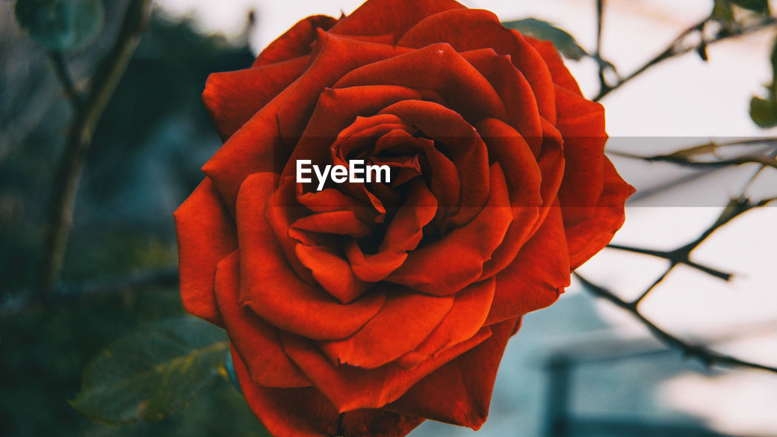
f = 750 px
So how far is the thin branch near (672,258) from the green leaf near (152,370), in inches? Roughly 5.7 in.
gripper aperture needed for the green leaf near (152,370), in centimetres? Roughly 2.4 cm.
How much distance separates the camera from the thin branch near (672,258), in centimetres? Roughly 19.0 cm.
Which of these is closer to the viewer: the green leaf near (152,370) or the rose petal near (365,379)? The rose petal.
